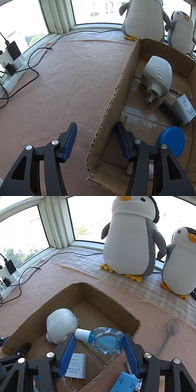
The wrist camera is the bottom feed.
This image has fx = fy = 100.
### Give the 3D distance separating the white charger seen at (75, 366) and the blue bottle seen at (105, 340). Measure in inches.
3.8

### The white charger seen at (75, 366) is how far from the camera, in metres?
0.157

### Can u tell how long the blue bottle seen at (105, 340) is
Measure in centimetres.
5.2

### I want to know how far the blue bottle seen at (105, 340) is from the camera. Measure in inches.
4.1

